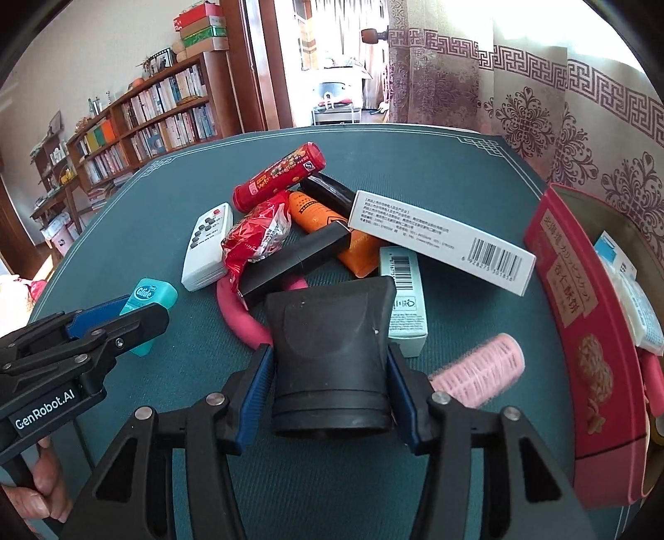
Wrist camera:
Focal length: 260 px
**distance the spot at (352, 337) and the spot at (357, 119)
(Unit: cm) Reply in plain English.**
The Euclidean distance from the spot at (352, 337) to the spot at (357, 119) measures 360.3 centimeters.

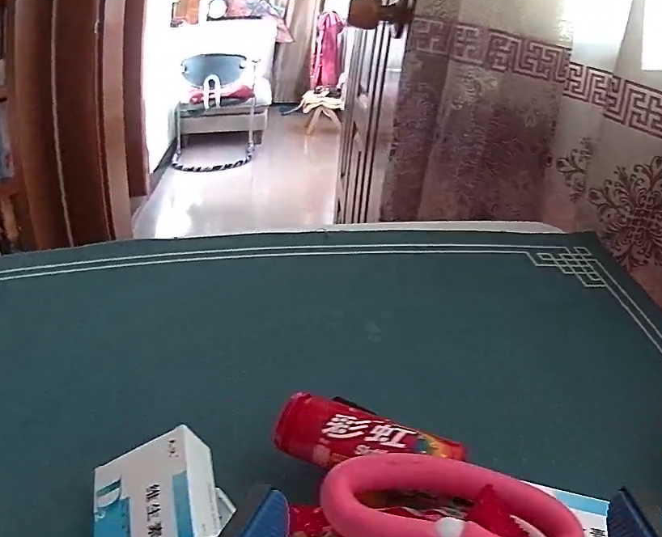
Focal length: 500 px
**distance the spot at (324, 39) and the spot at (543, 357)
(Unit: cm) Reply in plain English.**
The Euclidean distance from the spot at (324, 39) to the spot at (543, 357) measures 429.4 centimeters.

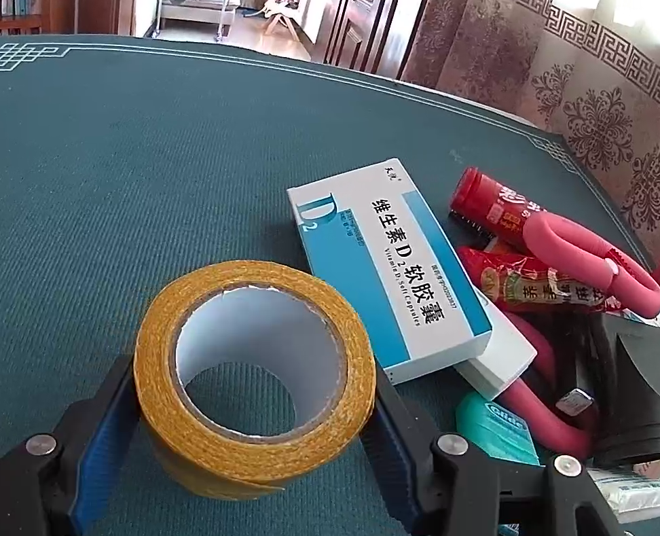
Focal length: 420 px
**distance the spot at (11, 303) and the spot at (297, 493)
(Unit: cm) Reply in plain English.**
The Euclidean distance from the spot at (11, 303) to the spot at (297, 493) measures 14.4 centimeters.

